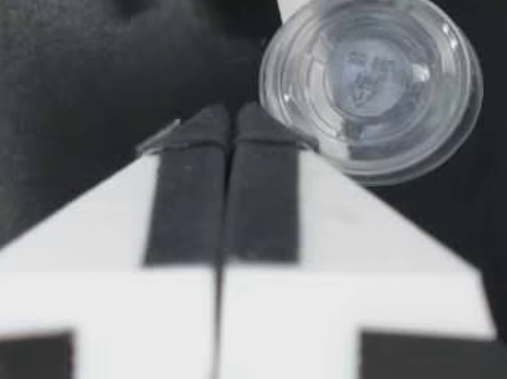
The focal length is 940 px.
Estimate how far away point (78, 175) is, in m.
0.251
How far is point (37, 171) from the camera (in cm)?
25.5
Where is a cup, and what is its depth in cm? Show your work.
Pixel: (372, 80)
Opposite edges: (294, 15), (461, 145)
Span in the image = √((461 − 294)² + (145 − 15)²) = 212 px
True span ≈ 5.0 cm
Distance from the camera = focal length × true span ÷ span in the image = 940 × 5.0 ÷ 212 = 22.2 cm
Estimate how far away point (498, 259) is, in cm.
21.7
